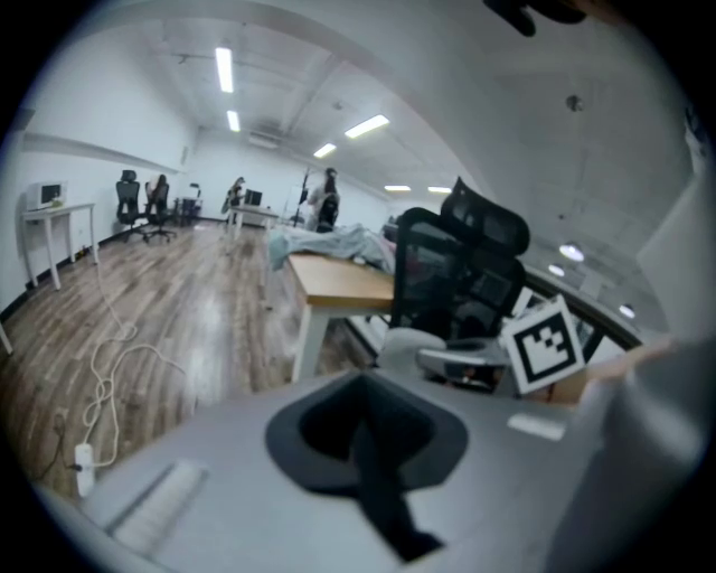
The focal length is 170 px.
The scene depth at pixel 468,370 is 0.16 meters.
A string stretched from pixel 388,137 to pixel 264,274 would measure 3.74 meters.
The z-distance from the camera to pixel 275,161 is 4.09 meters.
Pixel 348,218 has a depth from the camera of 4.95 meters.
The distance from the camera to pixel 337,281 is 0.45 meters.
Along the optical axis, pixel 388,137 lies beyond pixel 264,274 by 0.82 meters.
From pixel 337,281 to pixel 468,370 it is 0.36 meters.
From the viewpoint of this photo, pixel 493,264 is 0.46 meters away.
